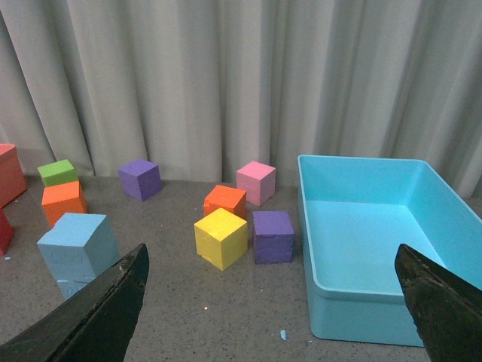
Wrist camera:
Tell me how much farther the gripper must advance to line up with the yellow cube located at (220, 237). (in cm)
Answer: Approximately 26.3 cm.
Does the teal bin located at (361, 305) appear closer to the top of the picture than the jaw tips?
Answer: No.
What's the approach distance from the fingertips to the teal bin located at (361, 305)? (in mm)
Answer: Approximately 137 mm.
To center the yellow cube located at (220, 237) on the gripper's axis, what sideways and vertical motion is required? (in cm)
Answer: 4.0 cm left, 21.6 cm down.
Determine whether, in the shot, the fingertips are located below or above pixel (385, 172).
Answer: Below.
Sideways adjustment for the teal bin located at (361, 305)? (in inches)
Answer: 4.7 in right.
